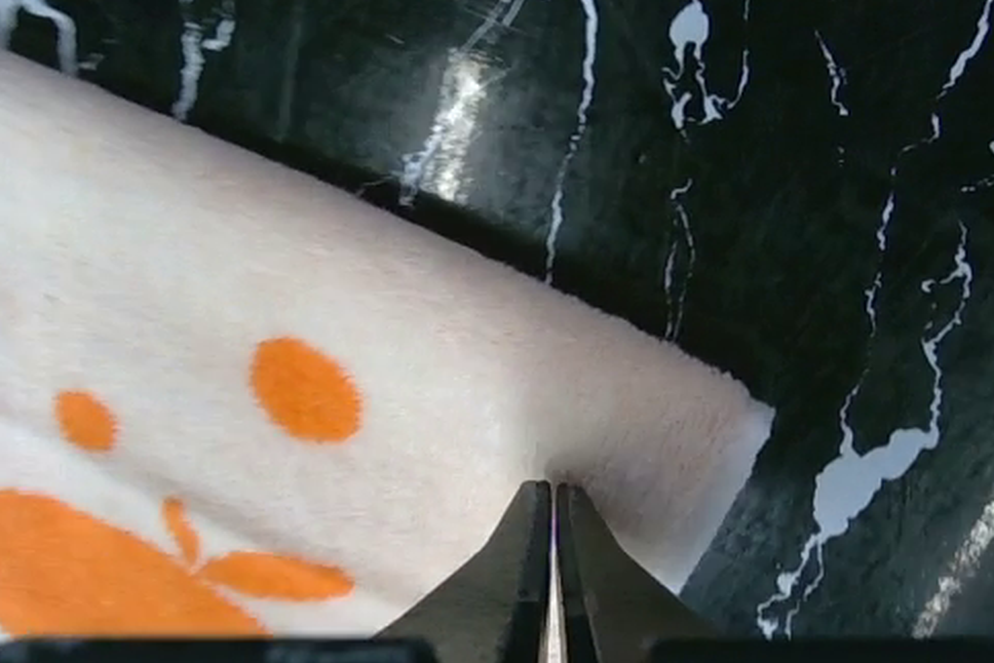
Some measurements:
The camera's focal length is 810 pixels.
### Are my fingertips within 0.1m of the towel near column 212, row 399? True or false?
true

